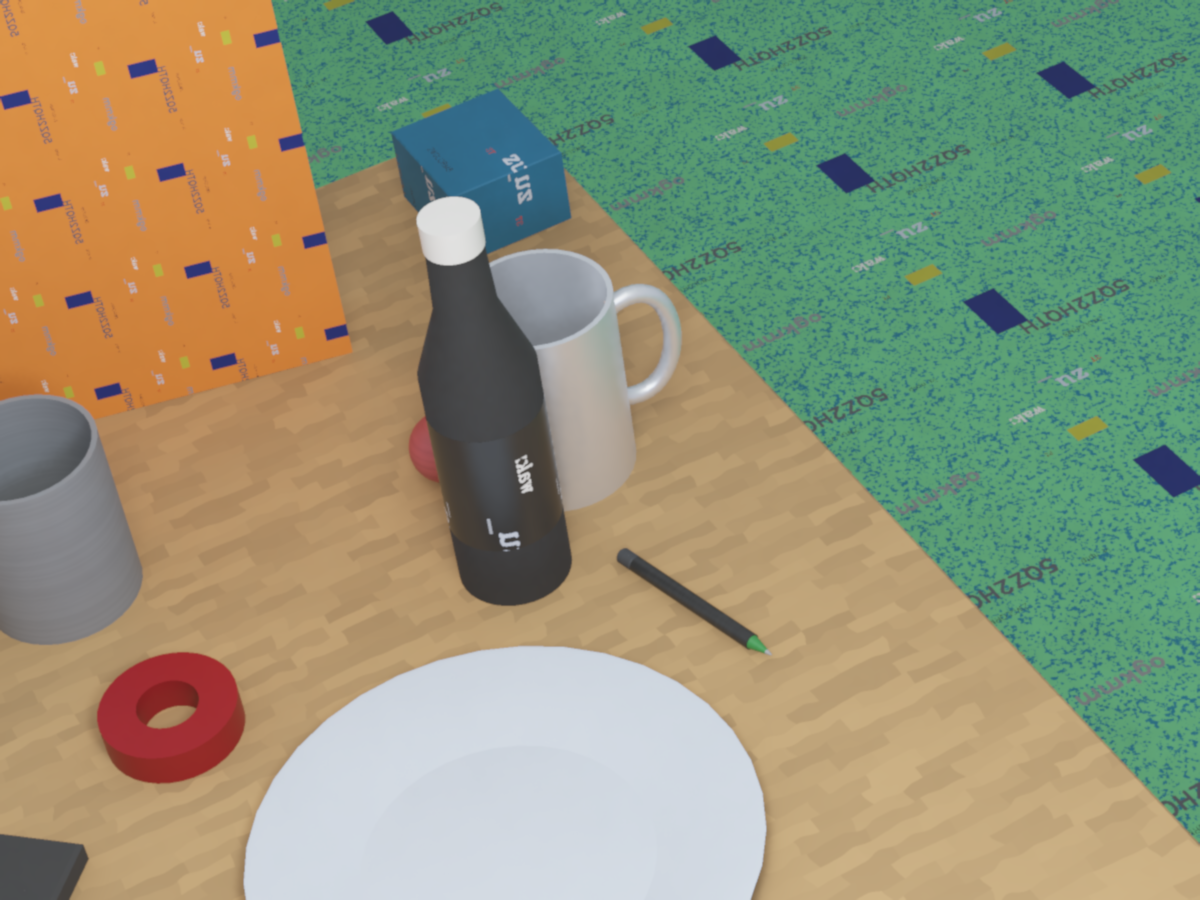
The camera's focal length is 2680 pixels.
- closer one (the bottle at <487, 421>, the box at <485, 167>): the bottle
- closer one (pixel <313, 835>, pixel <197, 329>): pixel <313, 835>
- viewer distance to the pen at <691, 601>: 1.4 metres
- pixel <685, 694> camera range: 1.3 metres
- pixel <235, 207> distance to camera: 1.5 metres
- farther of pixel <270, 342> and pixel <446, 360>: pixel <270, 342>
